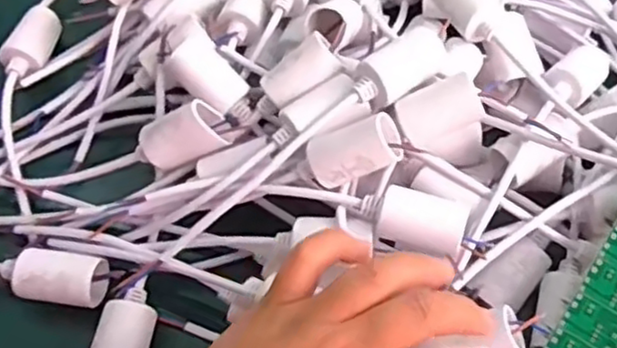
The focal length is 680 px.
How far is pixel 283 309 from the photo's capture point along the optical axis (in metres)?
0.288

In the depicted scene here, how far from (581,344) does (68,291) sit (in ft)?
0.893

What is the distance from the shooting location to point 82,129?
18.07 inches

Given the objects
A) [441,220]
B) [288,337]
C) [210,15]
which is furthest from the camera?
[210,15]

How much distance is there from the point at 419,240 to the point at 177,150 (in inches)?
5.84

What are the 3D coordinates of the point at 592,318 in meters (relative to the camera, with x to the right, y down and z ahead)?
(0.140, 0.071, 0.319)

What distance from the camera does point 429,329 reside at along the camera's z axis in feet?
0.892

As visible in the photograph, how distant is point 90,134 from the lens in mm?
453

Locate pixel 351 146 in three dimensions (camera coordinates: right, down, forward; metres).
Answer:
(0.023, -0.014, 0.344)

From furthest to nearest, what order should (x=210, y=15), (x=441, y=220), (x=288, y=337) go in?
(x=210, y=15)
(x=441, y=220)
(x=288, y=337)

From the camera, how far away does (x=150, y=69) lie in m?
0.427

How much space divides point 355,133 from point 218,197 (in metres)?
0.082

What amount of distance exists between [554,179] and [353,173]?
0.127 meters

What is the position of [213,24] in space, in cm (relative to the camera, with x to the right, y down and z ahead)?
(-5.7, -9.2, 44.1)

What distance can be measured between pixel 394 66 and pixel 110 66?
196 millimetres

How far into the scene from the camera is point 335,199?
1.172 ft

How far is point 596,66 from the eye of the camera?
1.360ft

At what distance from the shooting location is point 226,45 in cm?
43.5

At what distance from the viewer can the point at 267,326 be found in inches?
11.29

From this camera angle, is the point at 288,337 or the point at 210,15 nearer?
the point at 288,337

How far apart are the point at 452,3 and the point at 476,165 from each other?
0.097 metres
